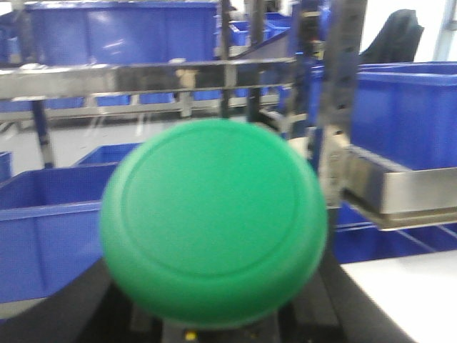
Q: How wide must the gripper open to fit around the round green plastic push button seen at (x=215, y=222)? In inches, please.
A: 1.8 inches
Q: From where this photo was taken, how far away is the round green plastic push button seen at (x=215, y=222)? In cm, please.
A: 7.1 centimetres
